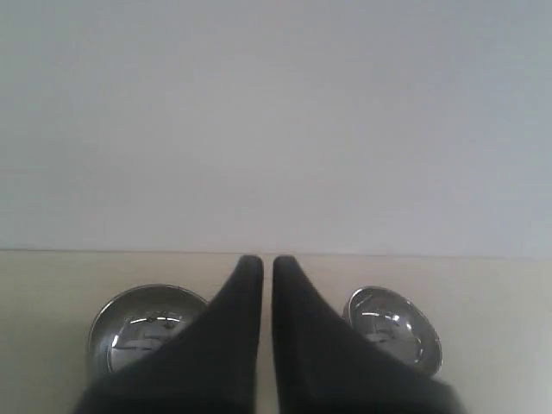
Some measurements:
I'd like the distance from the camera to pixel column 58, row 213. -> It's 18.9 in away.
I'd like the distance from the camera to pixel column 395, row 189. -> It's 23.9 in away.
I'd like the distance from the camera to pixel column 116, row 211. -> It's 19.8 in away.
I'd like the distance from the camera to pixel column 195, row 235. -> It's 22.7 in away.
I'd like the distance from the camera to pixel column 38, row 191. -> It's 17.7 in away.
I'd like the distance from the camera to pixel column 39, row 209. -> It's 18.4 in away.
